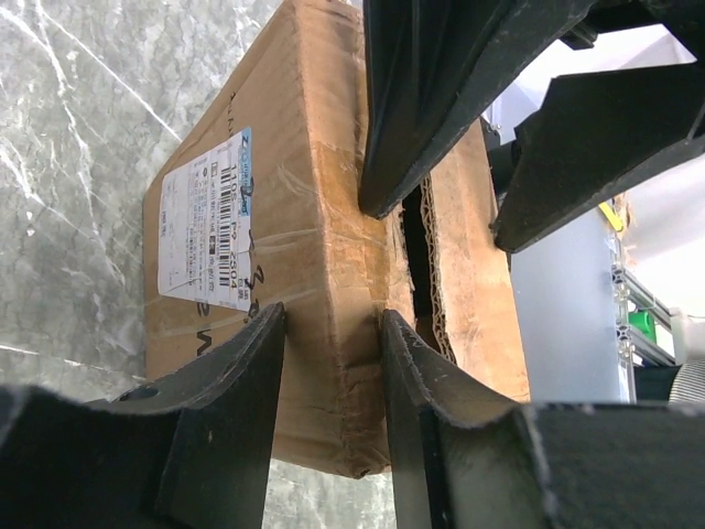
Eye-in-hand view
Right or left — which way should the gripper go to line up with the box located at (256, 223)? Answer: left
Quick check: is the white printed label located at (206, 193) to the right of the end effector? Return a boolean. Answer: false
